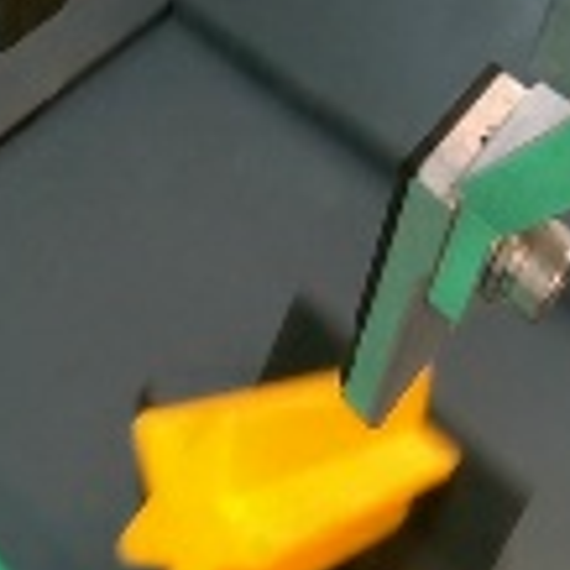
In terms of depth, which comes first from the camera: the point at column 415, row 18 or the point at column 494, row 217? point at column 494, row 217
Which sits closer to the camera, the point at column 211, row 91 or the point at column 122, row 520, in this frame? point at column 122, row 520
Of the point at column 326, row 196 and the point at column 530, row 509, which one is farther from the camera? point at column 326, row 196
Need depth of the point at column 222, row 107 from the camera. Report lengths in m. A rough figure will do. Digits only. 0.52
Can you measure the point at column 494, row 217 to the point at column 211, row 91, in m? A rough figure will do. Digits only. 0.43
